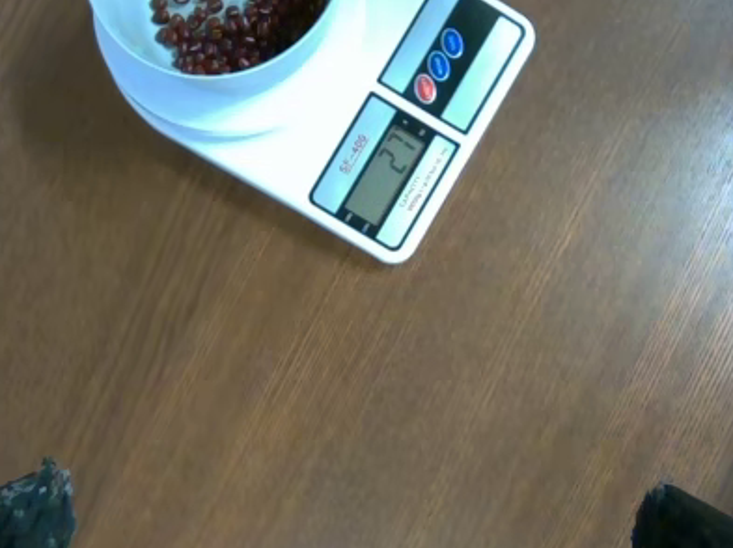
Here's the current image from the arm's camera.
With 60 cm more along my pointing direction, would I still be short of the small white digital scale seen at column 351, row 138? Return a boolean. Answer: False
